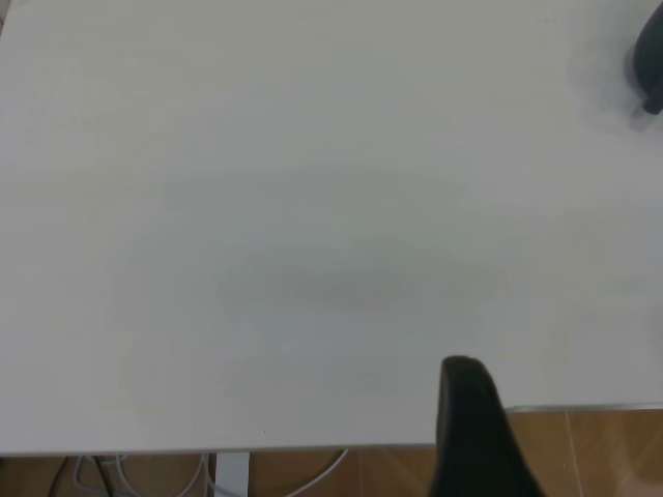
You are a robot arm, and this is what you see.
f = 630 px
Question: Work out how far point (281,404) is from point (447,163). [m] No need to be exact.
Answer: ~0.23 metres

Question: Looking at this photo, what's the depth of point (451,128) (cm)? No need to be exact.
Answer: ~53 centimetres

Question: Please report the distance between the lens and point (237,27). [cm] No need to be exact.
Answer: ~57 centimetres

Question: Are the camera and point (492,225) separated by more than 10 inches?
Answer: yes

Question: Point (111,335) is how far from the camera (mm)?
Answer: ~453 millimetres

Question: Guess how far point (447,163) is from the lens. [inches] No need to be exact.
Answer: ~20 inches

